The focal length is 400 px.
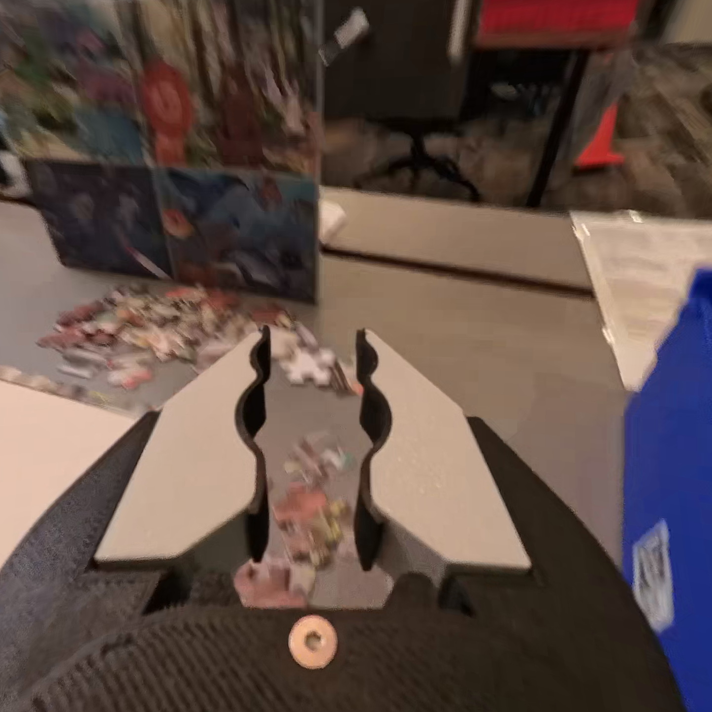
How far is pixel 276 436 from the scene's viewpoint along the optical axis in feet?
0.848

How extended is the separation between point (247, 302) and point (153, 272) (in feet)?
0.371

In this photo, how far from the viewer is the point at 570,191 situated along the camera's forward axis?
2331mm

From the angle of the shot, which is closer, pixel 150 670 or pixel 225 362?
pixel 150 670

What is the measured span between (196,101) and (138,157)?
7.7 centimetres

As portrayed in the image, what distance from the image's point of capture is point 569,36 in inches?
47.99

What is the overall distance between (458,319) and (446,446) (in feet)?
0.928

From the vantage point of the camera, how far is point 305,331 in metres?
0.338

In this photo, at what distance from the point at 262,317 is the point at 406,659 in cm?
32.4

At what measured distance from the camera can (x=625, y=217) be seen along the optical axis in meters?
0.496

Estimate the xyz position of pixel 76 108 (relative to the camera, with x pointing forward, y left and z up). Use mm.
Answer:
(315, 236, 207)

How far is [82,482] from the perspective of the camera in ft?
0.228

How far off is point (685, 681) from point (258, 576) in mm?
164

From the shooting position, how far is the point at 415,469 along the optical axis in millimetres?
80

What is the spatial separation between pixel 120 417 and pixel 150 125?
0.770 feet

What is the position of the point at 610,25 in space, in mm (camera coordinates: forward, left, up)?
(1240, -707, 933)

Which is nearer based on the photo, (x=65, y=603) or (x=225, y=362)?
(x=65, y=603)

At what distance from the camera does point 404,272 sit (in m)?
0.412

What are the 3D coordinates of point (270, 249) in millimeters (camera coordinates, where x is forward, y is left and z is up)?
(349, 79, 94)

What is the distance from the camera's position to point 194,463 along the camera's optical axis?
76 mm
